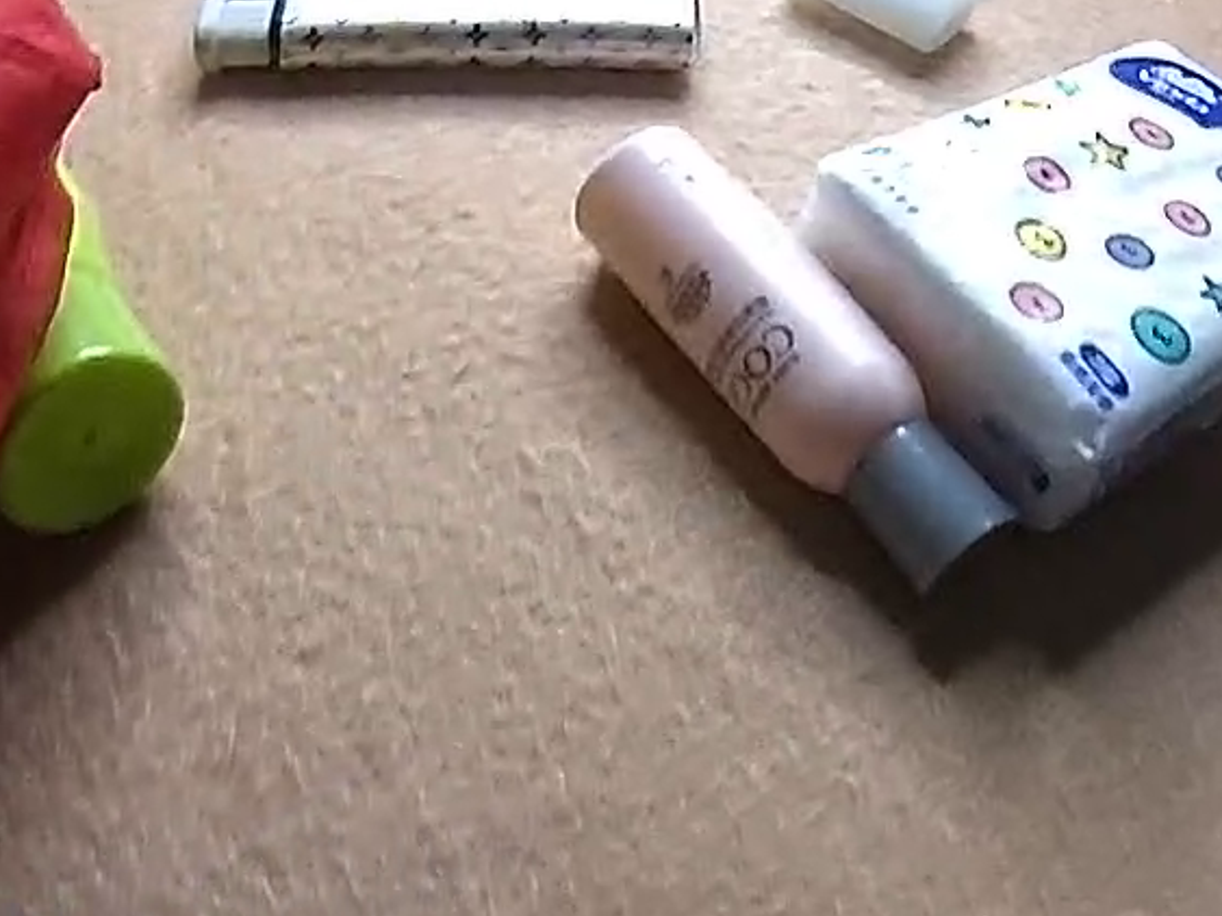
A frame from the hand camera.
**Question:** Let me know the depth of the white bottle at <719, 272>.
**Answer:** 6.4 inches

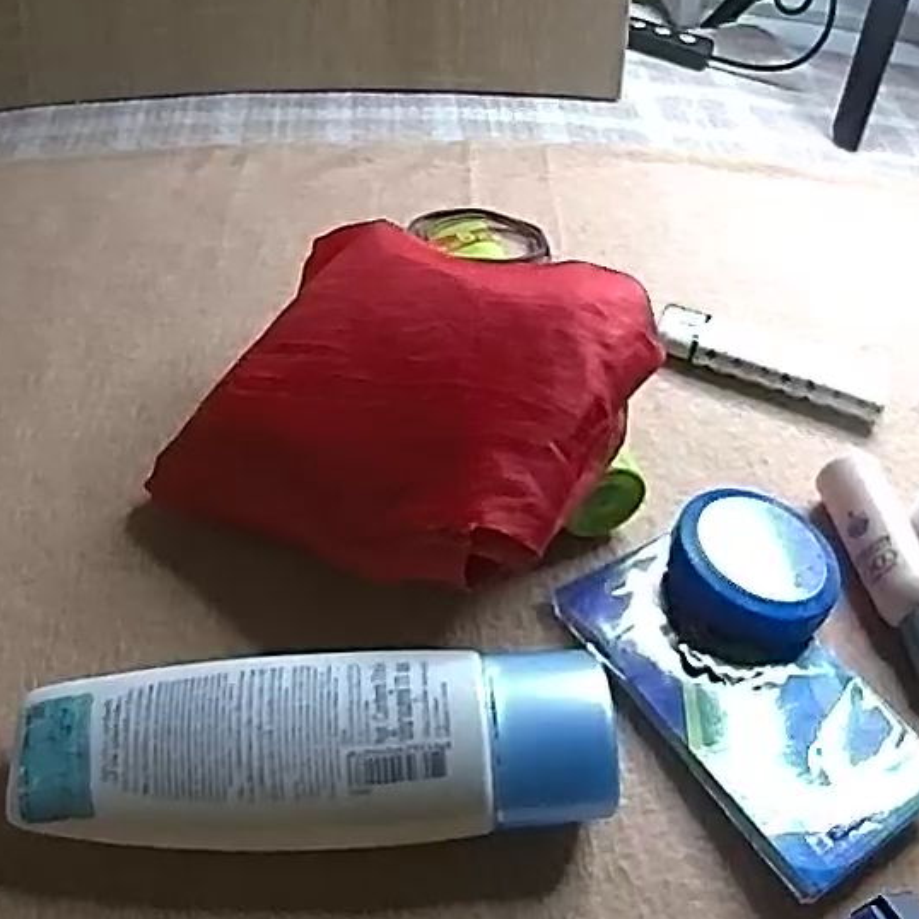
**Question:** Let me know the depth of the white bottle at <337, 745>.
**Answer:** 9.1 inches

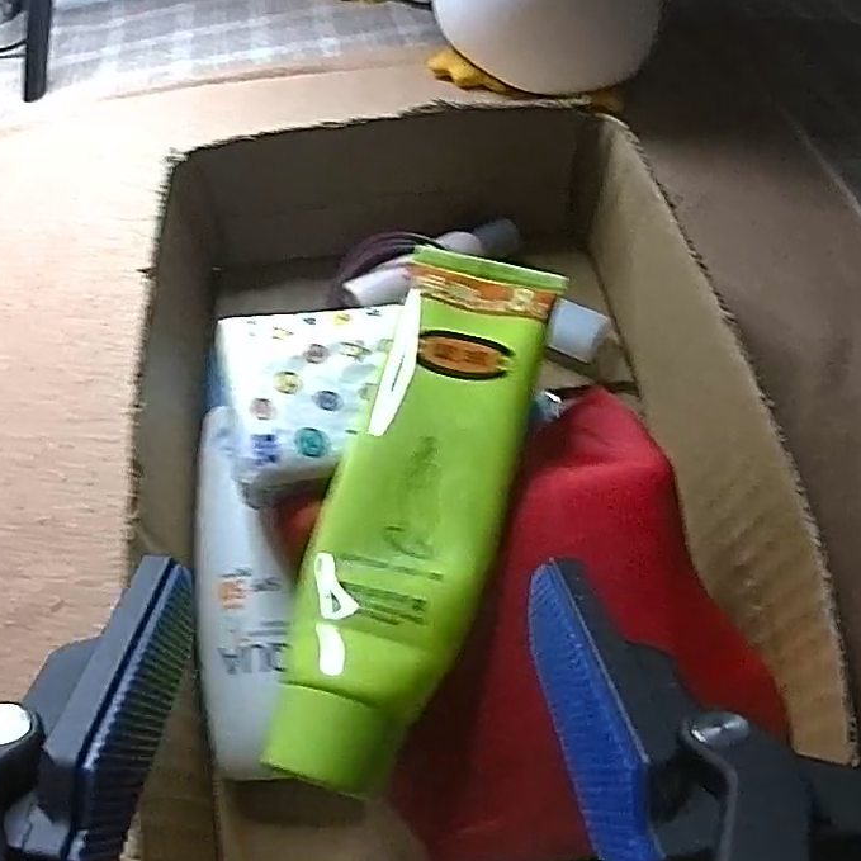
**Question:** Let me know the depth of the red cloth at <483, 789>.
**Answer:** 6.4 inches

